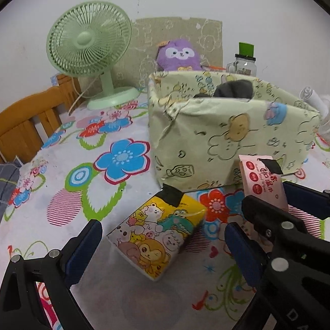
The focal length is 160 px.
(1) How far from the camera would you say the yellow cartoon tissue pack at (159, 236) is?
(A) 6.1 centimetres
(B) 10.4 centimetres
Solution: B
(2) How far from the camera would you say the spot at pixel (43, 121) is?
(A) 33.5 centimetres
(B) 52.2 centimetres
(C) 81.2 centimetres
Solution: B
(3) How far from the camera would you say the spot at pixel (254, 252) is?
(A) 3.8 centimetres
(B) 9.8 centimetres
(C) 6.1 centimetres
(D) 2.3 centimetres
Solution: C
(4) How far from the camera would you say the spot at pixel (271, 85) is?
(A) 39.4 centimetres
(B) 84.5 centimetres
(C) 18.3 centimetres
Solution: C
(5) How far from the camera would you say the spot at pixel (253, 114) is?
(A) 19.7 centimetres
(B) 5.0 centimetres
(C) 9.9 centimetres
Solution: C
